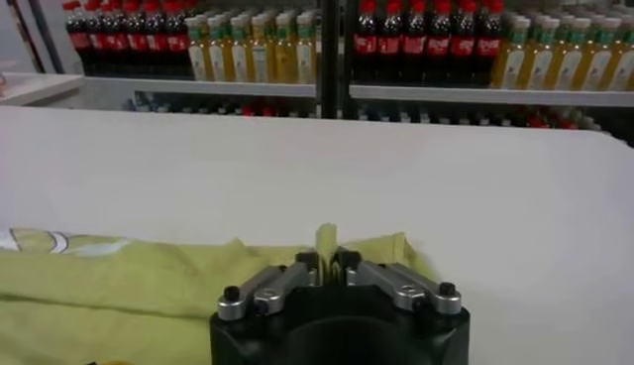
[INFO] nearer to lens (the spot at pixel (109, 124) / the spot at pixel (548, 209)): The spot at pixel (548, 209)
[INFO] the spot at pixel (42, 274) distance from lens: 257 millimetres
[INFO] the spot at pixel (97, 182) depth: 396 millimetres
